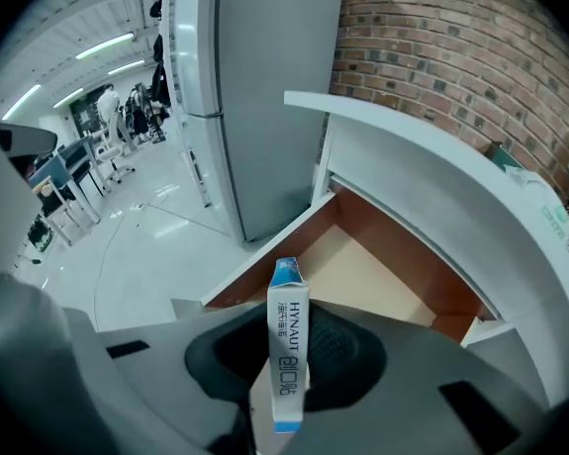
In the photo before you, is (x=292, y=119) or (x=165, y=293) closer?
(x=292, y=119)

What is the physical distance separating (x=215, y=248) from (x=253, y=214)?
0.383 m

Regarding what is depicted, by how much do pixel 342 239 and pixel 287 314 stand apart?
0.258 metres

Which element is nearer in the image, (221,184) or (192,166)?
(221,184)

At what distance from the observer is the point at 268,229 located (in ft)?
3.195

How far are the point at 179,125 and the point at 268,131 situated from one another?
639 millimetres

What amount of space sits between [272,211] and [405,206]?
2.557 feet

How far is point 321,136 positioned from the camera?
74.8 cm

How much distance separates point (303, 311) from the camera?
0.082 meters

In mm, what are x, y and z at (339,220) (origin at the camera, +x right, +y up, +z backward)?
(114, 15, -295)

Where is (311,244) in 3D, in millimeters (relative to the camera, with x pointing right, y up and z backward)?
(57, -37, -314)

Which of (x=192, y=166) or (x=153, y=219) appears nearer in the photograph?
(x=192, y=166)

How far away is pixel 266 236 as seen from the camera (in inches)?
39.57

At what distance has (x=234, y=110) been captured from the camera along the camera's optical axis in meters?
0.390

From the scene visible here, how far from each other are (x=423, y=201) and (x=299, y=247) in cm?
21.4

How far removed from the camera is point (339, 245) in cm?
30.5

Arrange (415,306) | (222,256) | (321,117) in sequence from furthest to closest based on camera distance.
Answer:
(222,256) > (321,117) > (415,306)

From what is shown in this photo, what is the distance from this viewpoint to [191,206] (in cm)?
118.1

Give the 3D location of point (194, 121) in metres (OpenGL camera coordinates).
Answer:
(-0.355, 0.412, -0.458)

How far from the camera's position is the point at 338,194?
22.8cm

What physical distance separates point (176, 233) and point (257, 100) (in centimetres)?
103.3

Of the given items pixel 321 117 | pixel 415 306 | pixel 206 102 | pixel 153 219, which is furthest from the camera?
pixel 153 219

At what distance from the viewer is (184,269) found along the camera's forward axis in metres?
0.814
